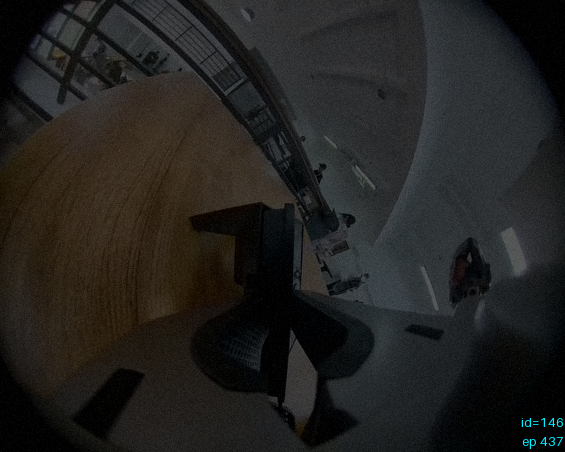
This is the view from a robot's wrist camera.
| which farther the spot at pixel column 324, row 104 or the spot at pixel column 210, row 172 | the spot at pixel column 324, row 104 |
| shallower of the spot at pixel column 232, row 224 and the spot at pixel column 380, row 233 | the spot at pixel column 232, row 224 |
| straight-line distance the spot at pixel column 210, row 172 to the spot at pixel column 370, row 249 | 457 cm |
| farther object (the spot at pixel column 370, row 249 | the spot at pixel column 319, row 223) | the spot at pixel column 370, row 249 |
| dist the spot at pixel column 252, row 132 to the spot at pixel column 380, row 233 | 324 cm |
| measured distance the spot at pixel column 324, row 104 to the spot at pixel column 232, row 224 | 614 cm |
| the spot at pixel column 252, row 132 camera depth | 68 cm |
